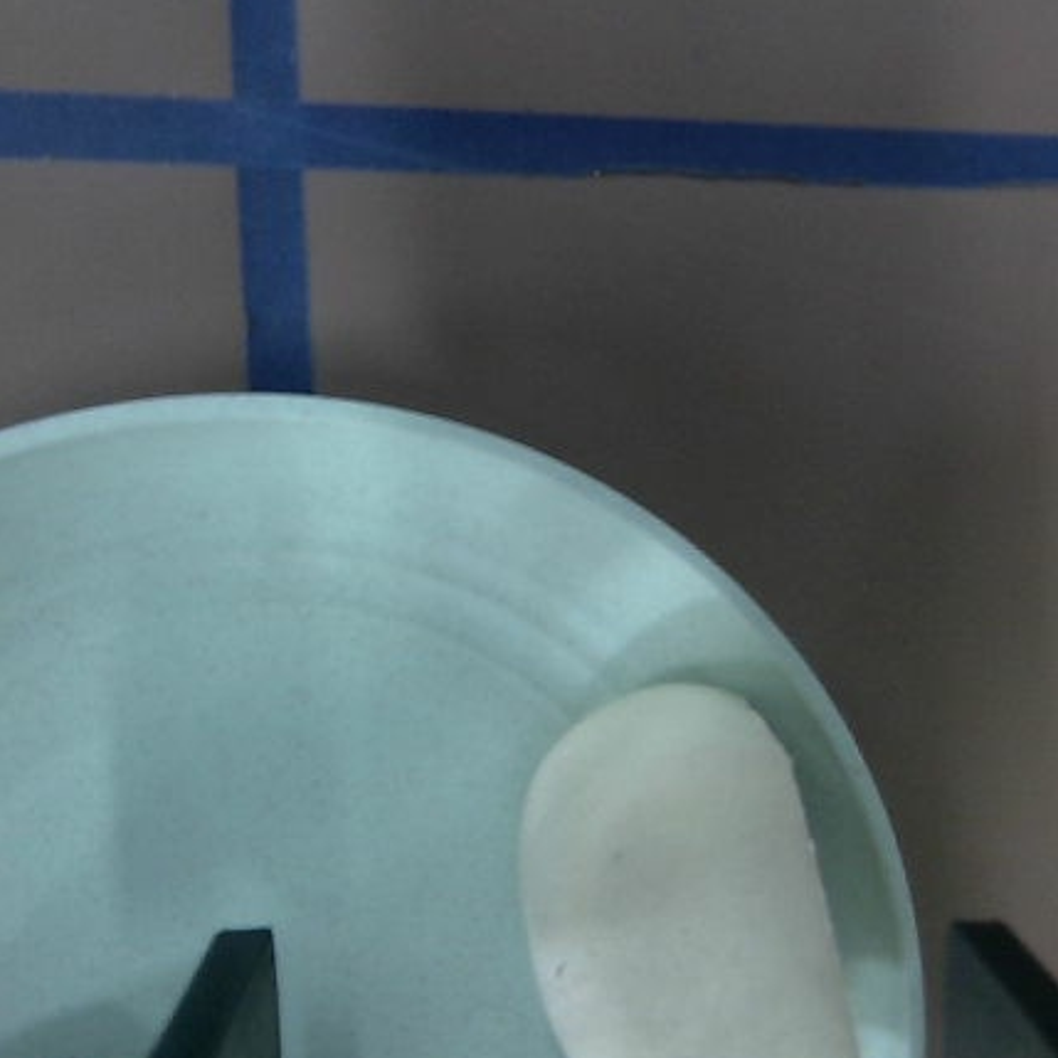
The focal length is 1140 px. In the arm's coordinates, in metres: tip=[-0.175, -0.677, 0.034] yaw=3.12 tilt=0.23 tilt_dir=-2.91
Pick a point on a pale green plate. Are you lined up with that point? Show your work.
Pale green plate: pixel (131, 679)
Spot straight below the gripper: (603, 956)
Offset right in the picture ≈ -0.065 m
Offset up in the picture ≈ 0.039 m
Picture right, in the arm's axes = (cos(yaw), sin(yaw)) = (cos(3.12), sin(3.12)) = (-1.000, 0.022)
Picture up, in the arm's axes = (-sin(yaw), cos(yaw)) = (-0.022, -1.000)
Move = offset right × picture right + offset up × picture up = -0.065 × (-1.000, 0.022) + 0.039 × (-0.022, -1.000) = (0.064, -0.040) m
Goal = tip + move = (-0.175, -0.677) + (0.064, -0.040) = (-0.111, -0.717) m
Length of the move = √(0.064² + (-0.040)²) = 0.075 m
Lined up (within 0.02 m)? 0.075 ≥ 0.02, so no
